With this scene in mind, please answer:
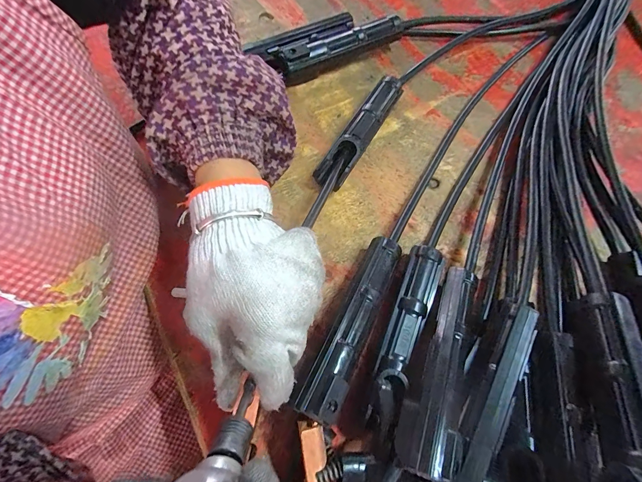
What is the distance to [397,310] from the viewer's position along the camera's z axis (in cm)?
26.5

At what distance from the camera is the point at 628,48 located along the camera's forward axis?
421mm

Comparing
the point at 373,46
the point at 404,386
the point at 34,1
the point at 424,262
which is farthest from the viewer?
the point at 373,46

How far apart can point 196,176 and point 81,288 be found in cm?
9.9

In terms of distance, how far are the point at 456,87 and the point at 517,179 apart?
5.62 inches

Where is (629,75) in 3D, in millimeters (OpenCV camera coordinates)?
(400, -215, 415)

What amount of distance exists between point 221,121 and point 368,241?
0.169 metres

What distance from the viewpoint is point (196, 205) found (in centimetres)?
20.2

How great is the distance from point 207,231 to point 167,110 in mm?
84

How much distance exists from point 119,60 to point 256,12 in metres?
0.257

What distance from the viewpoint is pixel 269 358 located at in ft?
0.587

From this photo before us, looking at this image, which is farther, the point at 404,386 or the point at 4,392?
the point at 404,386

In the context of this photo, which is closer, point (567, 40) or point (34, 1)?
point (34, 1)

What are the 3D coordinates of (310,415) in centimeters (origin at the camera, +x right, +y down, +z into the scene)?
(-0.7, 11.2, 20.6)

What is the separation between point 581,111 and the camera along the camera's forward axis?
367 mm

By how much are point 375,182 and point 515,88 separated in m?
0.233

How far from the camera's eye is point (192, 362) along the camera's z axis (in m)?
0.265

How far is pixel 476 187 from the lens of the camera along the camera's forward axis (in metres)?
0.342

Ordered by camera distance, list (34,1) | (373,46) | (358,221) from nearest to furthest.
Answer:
(34,1), (358,221), (373,46)

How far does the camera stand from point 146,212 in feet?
0.843

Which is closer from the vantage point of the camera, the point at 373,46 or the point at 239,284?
the point at 239,284

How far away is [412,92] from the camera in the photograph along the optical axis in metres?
0.388

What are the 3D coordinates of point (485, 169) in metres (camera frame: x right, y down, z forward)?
(0.181, -0.079, 0.353)
